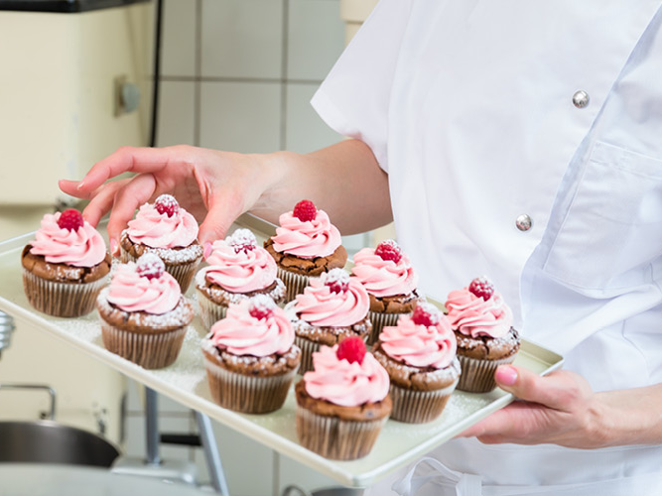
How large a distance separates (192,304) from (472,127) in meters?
0.39

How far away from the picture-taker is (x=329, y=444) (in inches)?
32.8

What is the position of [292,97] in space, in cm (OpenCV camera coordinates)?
(-8, -32, 219)

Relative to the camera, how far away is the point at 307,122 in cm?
220

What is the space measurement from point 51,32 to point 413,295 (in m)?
0.75

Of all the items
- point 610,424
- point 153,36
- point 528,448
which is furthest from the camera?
point 153,36

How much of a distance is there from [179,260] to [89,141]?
519 millimetres

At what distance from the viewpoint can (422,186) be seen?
1.14 m

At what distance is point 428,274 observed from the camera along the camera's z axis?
115cm

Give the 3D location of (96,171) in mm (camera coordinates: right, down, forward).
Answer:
(-239, -79, 1076)

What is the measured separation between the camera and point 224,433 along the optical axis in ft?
7.77

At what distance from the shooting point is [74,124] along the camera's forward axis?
5.25 feet

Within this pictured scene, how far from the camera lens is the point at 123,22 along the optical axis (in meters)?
1.83

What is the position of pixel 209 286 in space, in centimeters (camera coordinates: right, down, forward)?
(-13, 4, 114)

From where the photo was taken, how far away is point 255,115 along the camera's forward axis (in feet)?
7.24

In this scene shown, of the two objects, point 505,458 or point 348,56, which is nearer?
point 505,458

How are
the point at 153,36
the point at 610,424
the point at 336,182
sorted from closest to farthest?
the point at 610,424 < the point at 336,182 < the point at 153,36

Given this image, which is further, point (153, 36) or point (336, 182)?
point (153, 36)

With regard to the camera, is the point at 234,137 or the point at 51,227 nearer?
the point at 51,227

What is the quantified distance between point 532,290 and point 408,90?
0.28m

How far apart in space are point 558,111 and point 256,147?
4.16 ft

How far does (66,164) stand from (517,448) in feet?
2.86

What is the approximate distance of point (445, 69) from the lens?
1.12m
